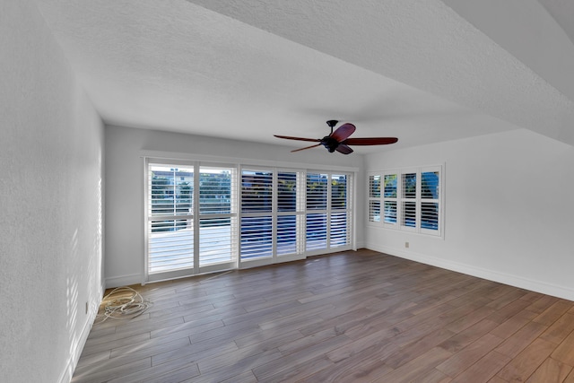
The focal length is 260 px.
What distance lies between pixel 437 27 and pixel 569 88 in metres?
1.18

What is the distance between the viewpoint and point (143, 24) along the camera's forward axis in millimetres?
1473

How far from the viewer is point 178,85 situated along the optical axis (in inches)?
91.9

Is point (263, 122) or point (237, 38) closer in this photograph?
point (237, 38)

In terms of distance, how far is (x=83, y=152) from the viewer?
7.80ft

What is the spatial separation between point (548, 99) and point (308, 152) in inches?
161

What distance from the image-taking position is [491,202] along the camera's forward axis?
407 centimetres

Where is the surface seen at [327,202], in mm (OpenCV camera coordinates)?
(908, 239, 5707)

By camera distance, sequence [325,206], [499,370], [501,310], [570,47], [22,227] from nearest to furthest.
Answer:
1. [22,227]
2. [570,47]
3. [499,370]
4. [501,310]
5. [325,206]

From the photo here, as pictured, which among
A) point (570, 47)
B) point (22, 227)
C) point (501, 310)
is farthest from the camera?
point (501, 310)

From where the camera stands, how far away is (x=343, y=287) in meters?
3.73

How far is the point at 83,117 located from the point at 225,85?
4.48 feet

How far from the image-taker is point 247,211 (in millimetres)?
4680

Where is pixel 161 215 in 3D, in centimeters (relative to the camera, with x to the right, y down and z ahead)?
(-194, 38, 398)

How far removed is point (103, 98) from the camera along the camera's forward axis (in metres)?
2.65

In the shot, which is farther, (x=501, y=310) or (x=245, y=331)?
(x=501, y=310)

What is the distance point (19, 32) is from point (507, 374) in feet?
12.1

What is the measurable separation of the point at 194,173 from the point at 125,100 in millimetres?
1649

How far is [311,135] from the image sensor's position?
14.0 ft

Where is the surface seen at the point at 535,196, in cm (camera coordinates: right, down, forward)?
(352, 8, 363)

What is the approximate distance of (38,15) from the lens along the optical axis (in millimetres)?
1339

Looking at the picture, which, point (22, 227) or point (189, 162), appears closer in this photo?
point (22, 227)

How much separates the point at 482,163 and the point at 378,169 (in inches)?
80.1
